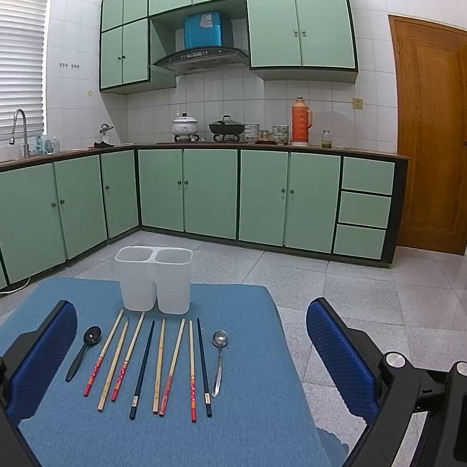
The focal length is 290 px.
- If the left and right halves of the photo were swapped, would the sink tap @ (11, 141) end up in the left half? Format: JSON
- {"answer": "no"}
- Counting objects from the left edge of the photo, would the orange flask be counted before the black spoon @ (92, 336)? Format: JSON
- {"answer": "no"}
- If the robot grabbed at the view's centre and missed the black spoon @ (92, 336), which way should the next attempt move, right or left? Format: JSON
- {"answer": "left"}
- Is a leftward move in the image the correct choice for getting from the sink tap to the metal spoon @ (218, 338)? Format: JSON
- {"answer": "no"}
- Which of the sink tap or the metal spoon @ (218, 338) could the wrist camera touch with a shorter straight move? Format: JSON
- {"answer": "the metal spoon"}
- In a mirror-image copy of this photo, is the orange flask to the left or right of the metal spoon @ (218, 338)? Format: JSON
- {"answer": "left"}
